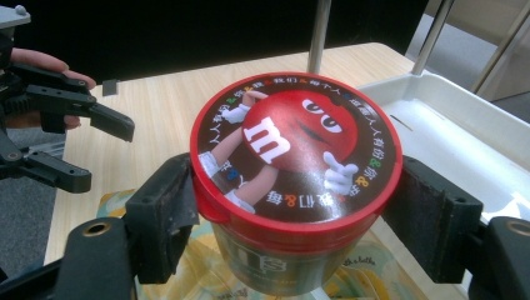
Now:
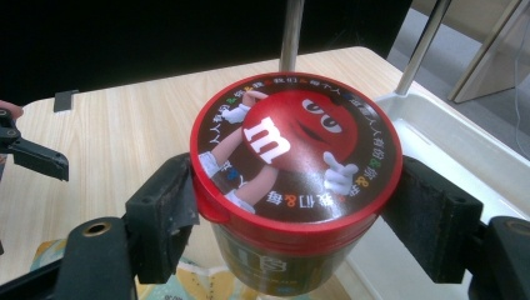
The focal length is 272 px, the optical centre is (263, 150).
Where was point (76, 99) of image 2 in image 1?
[121, 86]
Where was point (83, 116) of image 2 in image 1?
[127, 100]
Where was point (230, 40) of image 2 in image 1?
[250, 42]
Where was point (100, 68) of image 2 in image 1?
[131, 67]
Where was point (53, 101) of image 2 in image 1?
[101, 88]
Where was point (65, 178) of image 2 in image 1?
[129, 139]
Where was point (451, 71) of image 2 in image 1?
[467, 76]
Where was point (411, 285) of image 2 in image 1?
hidden
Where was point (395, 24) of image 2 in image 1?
[409, 28]
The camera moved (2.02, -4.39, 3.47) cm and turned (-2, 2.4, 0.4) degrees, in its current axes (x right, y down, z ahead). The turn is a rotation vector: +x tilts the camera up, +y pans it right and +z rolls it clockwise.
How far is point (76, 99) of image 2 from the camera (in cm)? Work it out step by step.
Same point in image 1: (121, 86)
Lens distortion: small
Corrected for the turn = (121, 86) rotated by (2, -2.4, -0.4) degrees = (104, 75)
Parallax in x = 104 - 76 = 28 px
Pixels from centre = 104 - 263 = -159 px
Depth = (focal length * move right - pixels from centre * move ahead) / parallax = (272 * 2.02 - (-159) * 3.47) / 28 = (549.44 - (-551.73)) / 28 = 1101.17 / 28 = 39.3 cm
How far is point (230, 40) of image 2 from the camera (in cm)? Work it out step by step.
Same point in image 1: (250, 42)
Lens distortion: small
Corrected for the turn = (250, 42) rotated by (2, -2.4, -0.4) degrees = (237, 31)
Parallax in y = 31 - 40 = -9 px, too small to triangulate
Estimated depth ~ 80.9 cm
